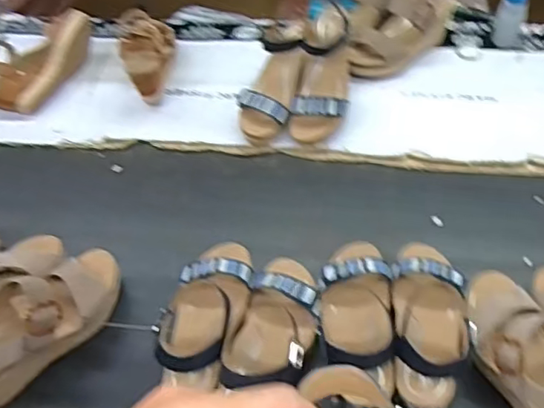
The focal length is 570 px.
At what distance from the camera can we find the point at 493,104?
39.46 inches

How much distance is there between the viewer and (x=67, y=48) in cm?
111.9

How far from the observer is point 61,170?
970mm

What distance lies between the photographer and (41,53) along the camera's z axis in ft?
3.63

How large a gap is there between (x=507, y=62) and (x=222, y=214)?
64.0cm

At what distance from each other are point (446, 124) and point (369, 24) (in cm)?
27.1

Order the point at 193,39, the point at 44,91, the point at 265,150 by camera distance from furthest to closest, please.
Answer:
1. the point at 193,39
2. the point at 44,91
3. the point at 265,150

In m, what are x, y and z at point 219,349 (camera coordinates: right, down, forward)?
(-0.055, 0.151, 0.611)

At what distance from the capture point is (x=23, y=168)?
3.226ft

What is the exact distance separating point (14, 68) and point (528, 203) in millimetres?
952

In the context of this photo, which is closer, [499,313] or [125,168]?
[499,313]

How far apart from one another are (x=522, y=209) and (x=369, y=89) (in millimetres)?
363

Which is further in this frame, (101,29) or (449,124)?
(101,29)

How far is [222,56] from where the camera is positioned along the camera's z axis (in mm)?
1181

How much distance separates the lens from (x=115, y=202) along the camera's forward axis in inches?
36.35

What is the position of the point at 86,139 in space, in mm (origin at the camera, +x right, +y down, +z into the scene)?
(-336, -120, 1042)

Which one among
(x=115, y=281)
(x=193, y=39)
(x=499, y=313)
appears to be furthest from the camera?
(x=193, y=39)

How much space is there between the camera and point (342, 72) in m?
0.97

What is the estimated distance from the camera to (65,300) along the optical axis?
713 millimetres

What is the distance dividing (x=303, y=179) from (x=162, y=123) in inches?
12.10

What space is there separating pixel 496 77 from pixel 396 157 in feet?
0.97

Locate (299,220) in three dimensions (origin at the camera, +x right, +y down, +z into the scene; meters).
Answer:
(0.043, 0.024, 0.864)
